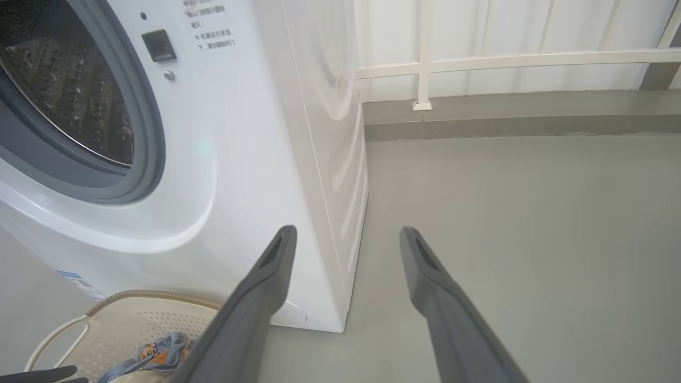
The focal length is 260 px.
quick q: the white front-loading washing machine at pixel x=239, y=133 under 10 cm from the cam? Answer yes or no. No
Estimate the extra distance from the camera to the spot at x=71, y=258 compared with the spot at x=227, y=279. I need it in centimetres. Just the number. 6.5
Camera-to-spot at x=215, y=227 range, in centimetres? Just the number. 29.7
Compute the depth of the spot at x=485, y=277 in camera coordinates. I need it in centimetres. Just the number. 47.4
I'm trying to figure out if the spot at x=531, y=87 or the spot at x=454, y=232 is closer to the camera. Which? spot at x=454, y=232
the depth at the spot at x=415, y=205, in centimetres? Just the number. 65.9
